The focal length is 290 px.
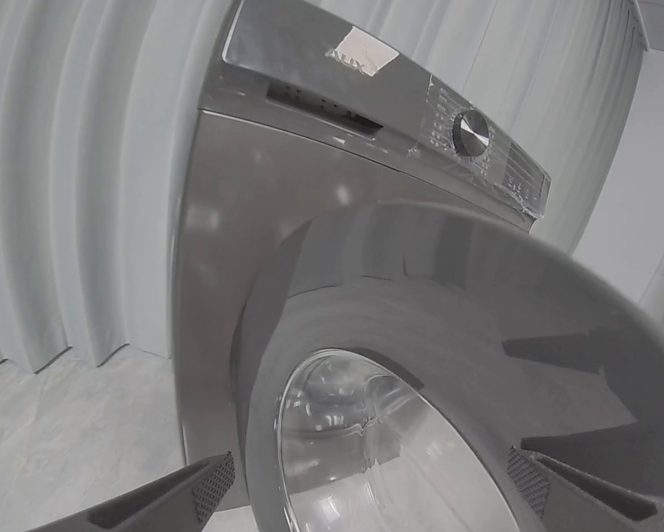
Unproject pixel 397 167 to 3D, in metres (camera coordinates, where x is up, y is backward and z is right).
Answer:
(0.115, -0.327, 0.073)

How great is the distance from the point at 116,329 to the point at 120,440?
0.354 m

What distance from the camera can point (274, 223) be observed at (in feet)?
0.987

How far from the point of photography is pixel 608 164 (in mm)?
1743

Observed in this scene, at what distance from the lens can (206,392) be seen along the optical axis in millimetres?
345

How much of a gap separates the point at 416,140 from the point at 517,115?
1213 mm

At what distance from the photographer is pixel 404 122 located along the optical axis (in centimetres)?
29.9

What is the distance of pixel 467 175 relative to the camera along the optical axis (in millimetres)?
374

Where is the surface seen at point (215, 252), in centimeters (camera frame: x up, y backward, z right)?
(1.5, -28.7, -11.6)

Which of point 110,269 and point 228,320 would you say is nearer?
point 228,320

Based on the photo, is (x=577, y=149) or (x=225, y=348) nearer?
(x=225, y=348)

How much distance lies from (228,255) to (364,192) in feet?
0.530

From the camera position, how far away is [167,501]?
0.055 meters

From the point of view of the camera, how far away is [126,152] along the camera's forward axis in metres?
0.637

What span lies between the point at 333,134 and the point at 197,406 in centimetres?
36.9

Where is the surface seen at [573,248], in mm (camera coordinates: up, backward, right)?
(215, -2022, 2041)

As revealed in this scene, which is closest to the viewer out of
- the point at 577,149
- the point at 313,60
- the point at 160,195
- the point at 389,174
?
the point at 313,60

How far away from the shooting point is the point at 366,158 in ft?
1.015

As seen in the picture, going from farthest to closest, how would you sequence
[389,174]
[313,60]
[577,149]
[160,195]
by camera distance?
[577,149] → [160,195] → [389,174] → [313,60]

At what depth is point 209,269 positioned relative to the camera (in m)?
0.291

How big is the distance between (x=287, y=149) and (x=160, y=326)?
0.785 meters

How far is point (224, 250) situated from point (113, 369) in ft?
2.673
